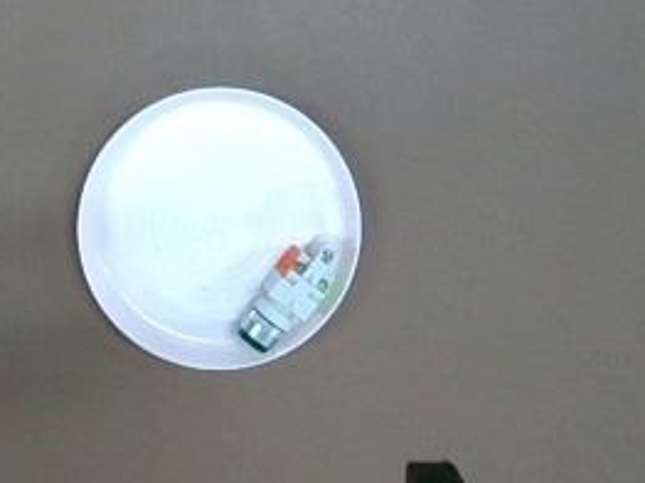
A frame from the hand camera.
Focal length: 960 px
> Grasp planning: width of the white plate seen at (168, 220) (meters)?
0.187 m
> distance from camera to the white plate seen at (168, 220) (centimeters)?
63.3 cm
